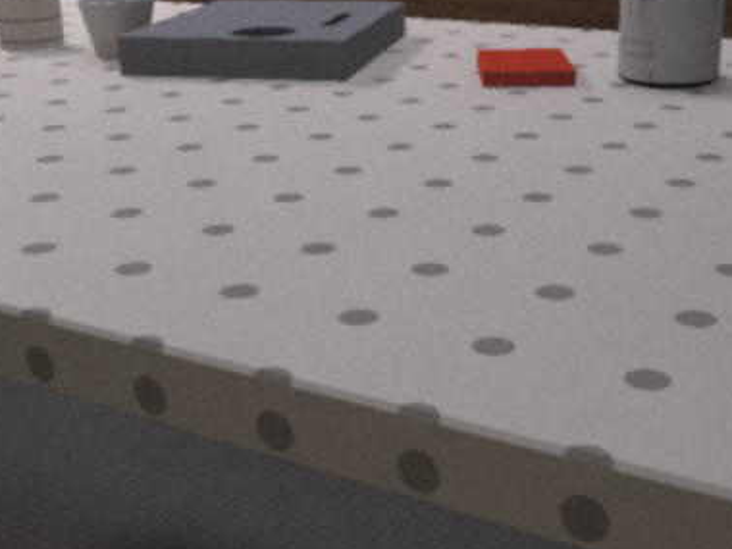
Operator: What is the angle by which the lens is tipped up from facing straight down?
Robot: 69 degrees
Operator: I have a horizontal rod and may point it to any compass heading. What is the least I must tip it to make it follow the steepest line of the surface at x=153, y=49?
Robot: 90 degrees
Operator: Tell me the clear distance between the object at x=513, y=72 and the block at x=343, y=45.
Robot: 0.079m
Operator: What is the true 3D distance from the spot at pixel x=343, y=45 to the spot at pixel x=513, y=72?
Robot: 0.116m
